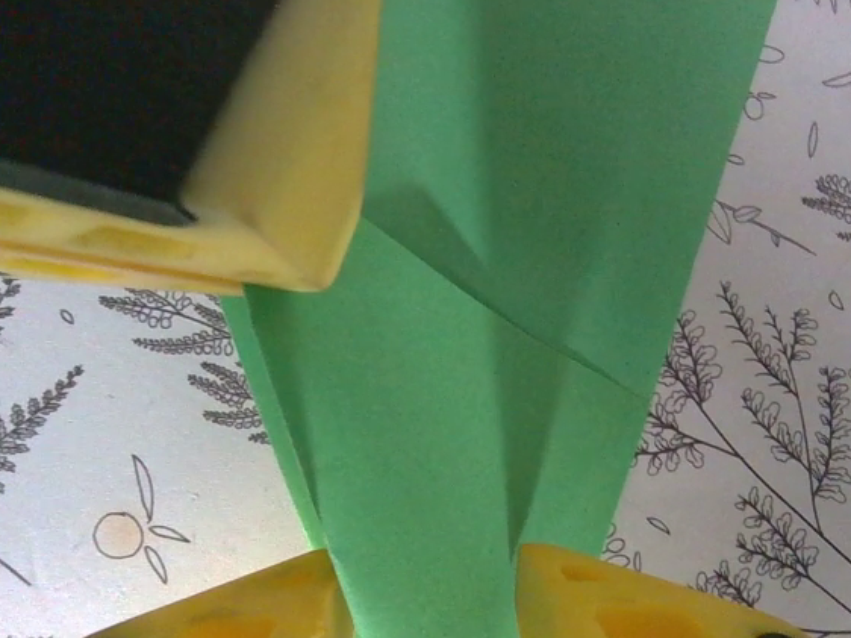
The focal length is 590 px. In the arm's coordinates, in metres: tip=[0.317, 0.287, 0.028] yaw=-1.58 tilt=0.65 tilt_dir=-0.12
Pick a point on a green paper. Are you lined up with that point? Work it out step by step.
Green paper: pixel (441, 437)
Spot straight below the gripper: (437, 575)
Error right in the image ≈ 0.001 m
Error up in the image ≈ 0.021 m
Image right, in the arm's axes = (cos(yaw), sin(yaw)) = (cos(-1.58), sin(-1.58)) = (-0.009, -1.000)
Image up, in the arm's axes = (-sin(yaw), cos(yaw)) = (1.000, -0.009)
Move = error right × image right + error up × image up = 0.001 × (-0.009, -1.000) + 0.021 × (1.000, -0.009) = (0.021, -0.001) m
New position = tip + move = (0.317, 0.287) + (0.021, -0.001) = (0.338, 0.286) m
Distance to move = √(0.021² + (-0.001)²) = 0.021 m
Lined up (within 0.02 m)? 0.021 ≥ 0.02, so no
